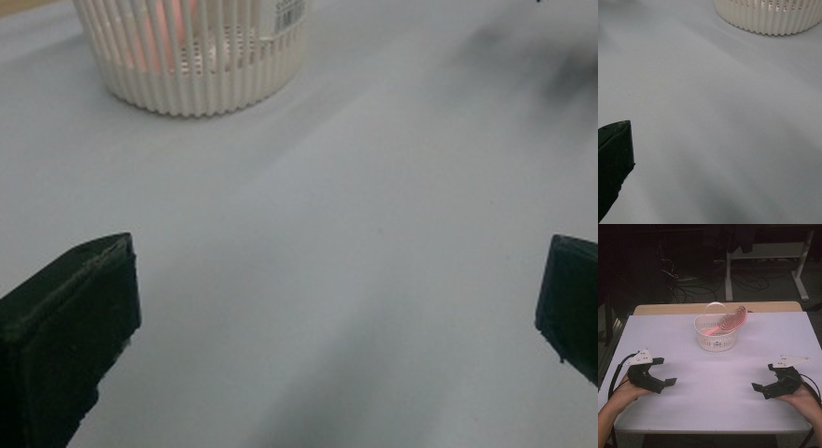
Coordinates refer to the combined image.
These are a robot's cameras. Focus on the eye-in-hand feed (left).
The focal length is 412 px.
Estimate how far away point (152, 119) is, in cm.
25.6
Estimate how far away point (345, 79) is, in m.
0.31
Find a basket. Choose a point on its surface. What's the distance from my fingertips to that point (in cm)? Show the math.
Where the fingertips would meet: at (336, 248), depth ≈ 11.4 cm
Basket: at (193, 75), depth ≈ 22.9 cm
Forward = object depth - fingertip depth = 22.9 - 11.4 = 11.5 cm
Right of the fingertips ≈ -6.9 cm
Down from the fingertips ≈ -9.0 cm
Straight-line distance = sqrt(forward^2 + right^2 + down^2) = sqrt(11.5^2 + (-6.9)^2 + (-9.0)^2) = 16.2 cm
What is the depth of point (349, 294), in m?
0.19
